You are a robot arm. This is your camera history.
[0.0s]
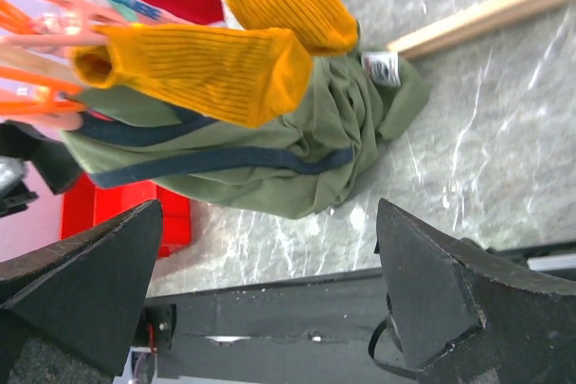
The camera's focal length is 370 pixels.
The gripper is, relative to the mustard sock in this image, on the right.
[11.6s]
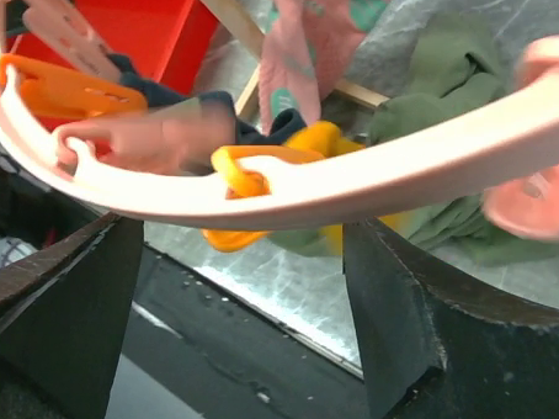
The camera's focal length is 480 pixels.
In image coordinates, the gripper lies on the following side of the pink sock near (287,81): left.
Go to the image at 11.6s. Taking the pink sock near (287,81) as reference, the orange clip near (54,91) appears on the left side in the photo.
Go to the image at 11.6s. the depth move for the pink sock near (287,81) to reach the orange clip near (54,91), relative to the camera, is closer
